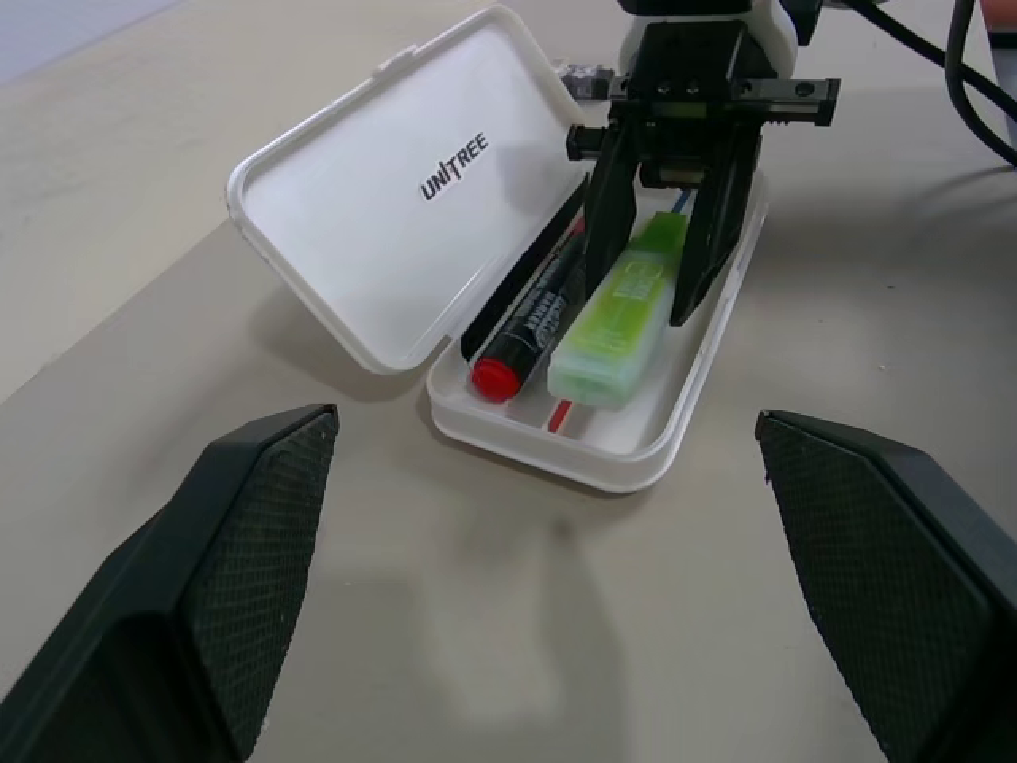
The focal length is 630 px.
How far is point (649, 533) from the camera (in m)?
0.199
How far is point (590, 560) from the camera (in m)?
0.194
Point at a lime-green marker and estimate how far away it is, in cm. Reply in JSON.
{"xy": [601, 358], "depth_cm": 19.5}
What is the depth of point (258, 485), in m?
0.071
